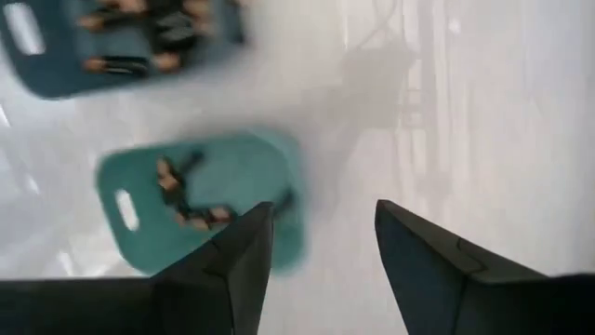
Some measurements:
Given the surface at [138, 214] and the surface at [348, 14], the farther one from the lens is the surface at [138, 214].
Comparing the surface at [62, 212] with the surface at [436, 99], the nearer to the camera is the surface at [436, 99].
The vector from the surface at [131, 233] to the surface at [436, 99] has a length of 260 millimeters.
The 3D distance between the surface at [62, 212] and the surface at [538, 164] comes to 455 millimeters.
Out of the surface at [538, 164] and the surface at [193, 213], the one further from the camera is the surface at [193, 213].
